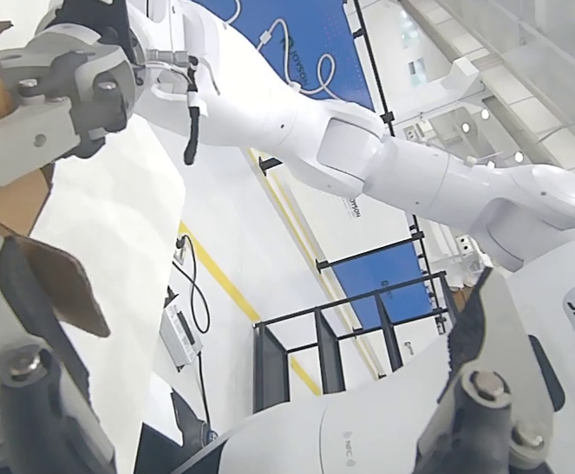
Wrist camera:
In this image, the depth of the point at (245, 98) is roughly 35cm.
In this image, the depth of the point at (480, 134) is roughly 564cm.
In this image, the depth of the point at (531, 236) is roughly 48cm.
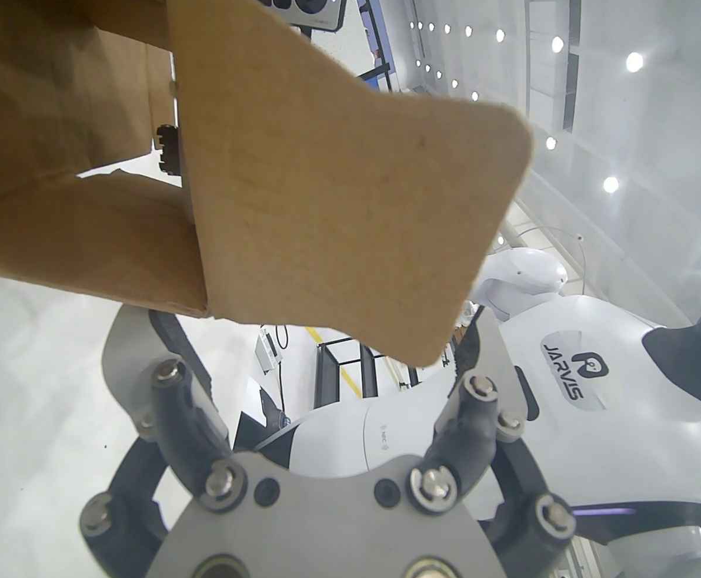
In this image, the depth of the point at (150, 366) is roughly 7cm.
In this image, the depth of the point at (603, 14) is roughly 279cm.
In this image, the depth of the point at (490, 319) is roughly 11cm.
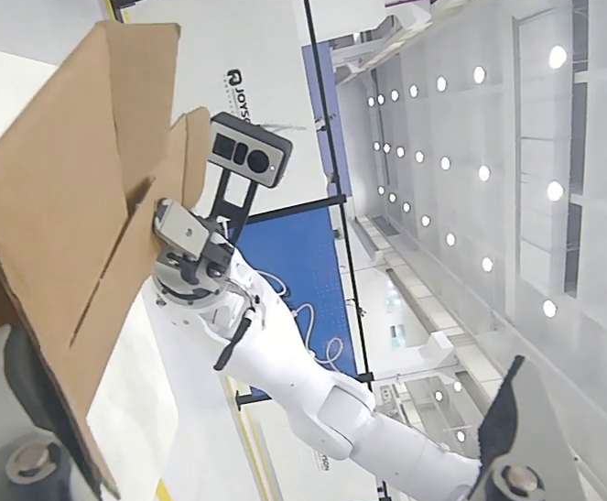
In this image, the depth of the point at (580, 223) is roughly 444cm.
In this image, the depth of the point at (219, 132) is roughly 35cm.
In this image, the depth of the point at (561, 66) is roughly 444cm.
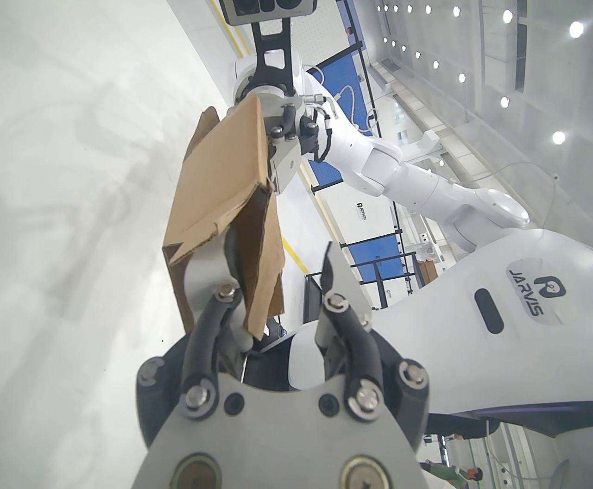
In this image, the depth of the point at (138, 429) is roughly 22cm.
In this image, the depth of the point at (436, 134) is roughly 485cm.
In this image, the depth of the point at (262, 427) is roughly 5cm.
